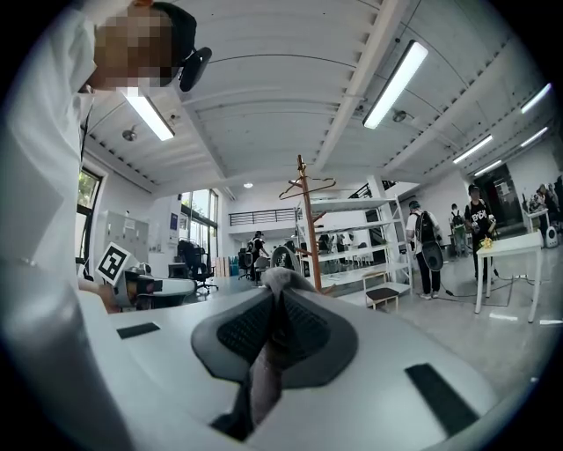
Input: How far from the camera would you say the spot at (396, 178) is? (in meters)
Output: The camera is 2.941 meters from the spot at (396, 178).
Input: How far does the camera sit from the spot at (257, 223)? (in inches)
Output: Maybe 234.5 inches.
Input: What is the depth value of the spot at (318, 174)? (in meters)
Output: 2.809 meters, roughly.
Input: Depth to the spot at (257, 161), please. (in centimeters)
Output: 246.7 centimeters, roughly.
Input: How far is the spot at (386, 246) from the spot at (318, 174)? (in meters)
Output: Best guess: 1.992 meters.
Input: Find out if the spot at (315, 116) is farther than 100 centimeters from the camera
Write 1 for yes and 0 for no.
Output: 1
